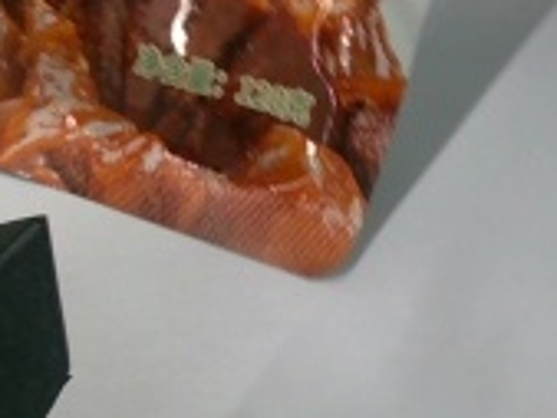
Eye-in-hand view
> Report the point-to-point distance between the point at (278, 110) and the point at (90, 264). Give it in centimetres. Leave out the unit.
5.9
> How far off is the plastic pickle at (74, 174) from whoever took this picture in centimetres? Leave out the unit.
Not visible
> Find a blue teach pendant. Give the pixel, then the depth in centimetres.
Not in frame
> The point at (176, 215) from the point at (301, 274), distance in centimetres? Leave out the unit.
3.3
